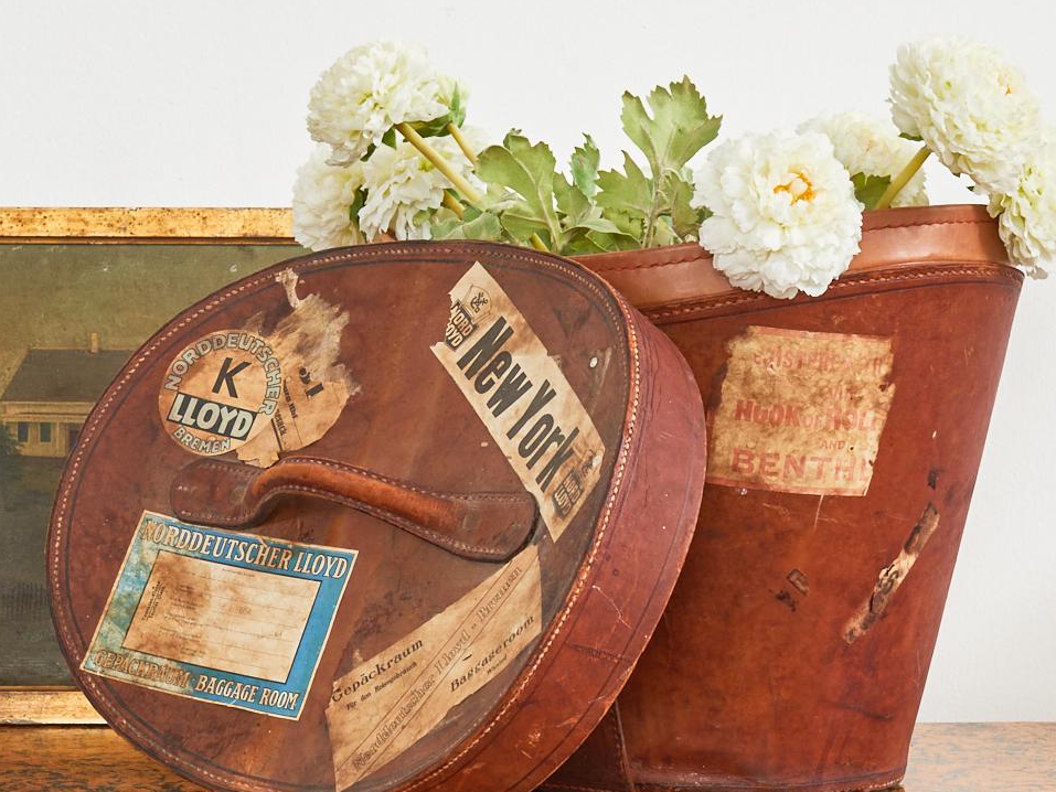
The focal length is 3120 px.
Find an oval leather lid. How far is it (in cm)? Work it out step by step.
Location: (376, 526)
Edges: (76, 672), (690, 376)
Size in the image = √((690 - 76)² + (672 - 376)²) = 682 px
Actual size ≈ 31.2 cm
Depth = focal length × actual size / size in the image = 3120 × 31.2 / 682 = 142.7 cm
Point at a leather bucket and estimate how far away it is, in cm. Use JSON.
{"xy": [813, 513], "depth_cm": 146.0}
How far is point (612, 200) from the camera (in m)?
1.50
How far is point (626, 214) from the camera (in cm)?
149.9
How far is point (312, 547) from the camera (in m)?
1.45
